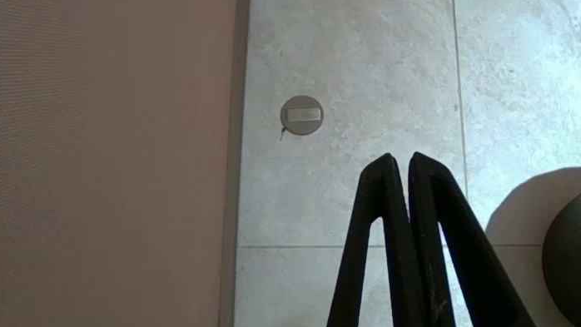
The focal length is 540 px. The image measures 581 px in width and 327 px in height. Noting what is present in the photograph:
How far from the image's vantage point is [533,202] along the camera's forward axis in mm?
677

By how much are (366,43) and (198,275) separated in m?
0.432

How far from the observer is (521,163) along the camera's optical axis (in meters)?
0.718

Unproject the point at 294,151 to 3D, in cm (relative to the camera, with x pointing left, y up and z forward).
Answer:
(-0.6, 1.6, 74.9)

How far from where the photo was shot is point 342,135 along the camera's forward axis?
29.69 inches

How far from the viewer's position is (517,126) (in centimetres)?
73.9

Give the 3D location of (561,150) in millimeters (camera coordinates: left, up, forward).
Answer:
(-376, 19, 720)

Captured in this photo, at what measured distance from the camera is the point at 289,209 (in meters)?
0.717

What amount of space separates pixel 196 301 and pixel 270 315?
0.146 m

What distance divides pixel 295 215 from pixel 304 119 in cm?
14.1

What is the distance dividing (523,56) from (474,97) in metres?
0.104

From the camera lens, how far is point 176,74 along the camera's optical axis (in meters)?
0.557

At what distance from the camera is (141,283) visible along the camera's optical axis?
446 mm

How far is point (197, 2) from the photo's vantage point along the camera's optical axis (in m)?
0.617

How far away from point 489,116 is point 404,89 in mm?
127

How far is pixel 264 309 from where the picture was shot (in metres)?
0.669

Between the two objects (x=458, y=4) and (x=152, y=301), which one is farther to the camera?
(x=458, y=4)

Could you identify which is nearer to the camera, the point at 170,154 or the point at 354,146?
the point at 170,154

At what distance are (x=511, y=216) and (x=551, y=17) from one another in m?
0.332

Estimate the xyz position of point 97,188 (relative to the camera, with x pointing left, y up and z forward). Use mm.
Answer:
(147, -20, 439)

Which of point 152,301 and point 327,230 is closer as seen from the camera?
point 152,301
